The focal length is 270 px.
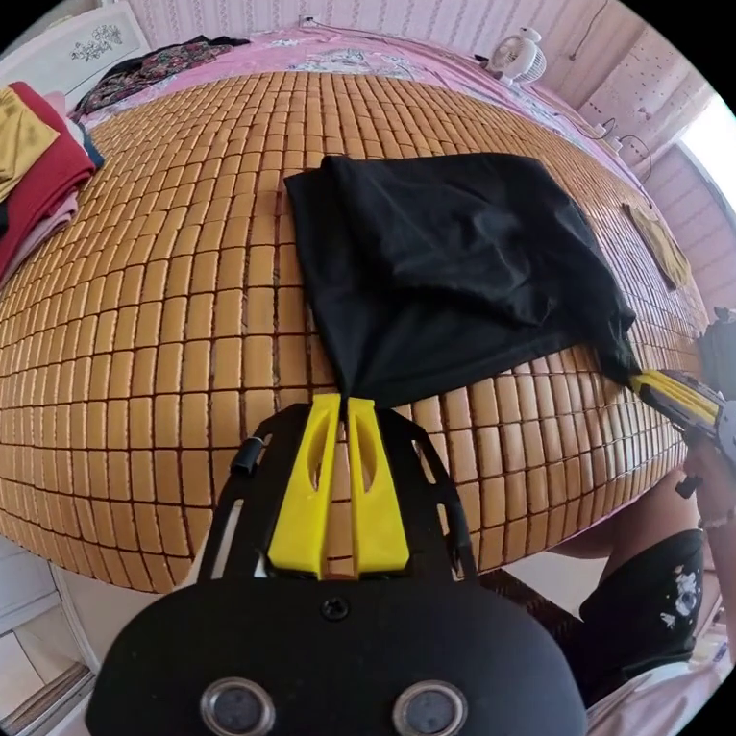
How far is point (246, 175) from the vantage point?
11.04 inches

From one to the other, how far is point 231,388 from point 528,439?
0.947 ft

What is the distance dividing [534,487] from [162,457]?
0.36 meters

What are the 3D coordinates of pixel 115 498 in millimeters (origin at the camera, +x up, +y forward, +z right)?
(-114, 159, -232)

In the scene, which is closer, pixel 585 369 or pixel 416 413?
pixel 416 413

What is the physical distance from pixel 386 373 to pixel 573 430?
237 mm

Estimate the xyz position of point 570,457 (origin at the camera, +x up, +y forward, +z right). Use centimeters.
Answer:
(-9.5, 25.1, 23.5)

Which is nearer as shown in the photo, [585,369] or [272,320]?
[272,320]

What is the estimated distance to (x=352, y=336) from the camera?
23.5 centimetres

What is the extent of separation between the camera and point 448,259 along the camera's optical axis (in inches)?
10.68

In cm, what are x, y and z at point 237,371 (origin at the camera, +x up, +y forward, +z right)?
(-0.1, 21.3, -11.0)

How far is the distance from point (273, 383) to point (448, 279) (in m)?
0.19

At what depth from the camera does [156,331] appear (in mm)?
209

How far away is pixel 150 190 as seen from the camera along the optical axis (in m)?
0.26

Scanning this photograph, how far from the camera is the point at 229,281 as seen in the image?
0.23 meters

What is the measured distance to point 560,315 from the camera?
0.960ft

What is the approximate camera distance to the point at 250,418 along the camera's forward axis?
0.20 metres

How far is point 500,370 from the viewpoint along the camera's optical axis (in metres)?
0.25

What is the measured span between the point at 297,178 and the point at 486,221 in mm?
239

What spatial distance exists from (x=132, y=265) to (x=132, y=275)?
0.047 feet

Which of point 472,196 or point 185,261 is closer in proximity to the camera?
point 185,261
